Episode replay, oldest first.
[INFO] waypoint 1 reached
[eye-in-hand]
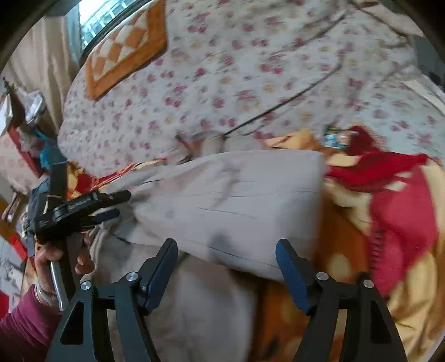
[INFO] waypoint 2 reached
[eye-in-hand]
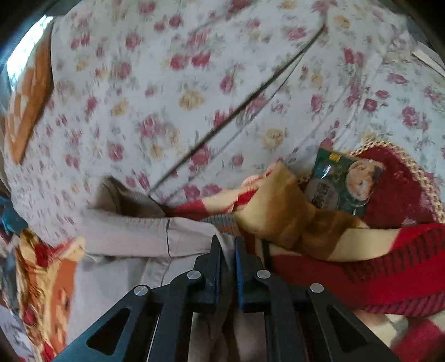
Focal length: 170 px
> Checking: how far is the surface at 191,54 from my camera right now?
14.3 cm
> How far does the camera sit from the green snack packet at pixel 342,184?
13.0 cm
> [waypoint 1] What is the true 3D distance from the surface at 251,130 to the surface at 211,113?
10.0 cm
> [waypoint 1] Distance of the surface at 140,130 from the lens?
44.1 cm
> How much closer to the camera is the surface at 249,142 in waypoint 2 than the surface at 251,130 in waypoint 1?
18.7 cm
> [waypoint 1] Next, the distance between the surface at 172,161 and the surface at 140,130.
17.3 cm
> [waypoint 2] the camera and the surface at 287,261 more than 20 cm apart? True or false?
False
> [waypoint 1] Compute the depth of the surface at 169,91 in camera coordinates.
37.9 cm
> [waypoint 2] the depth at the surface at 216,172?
19.4 cm
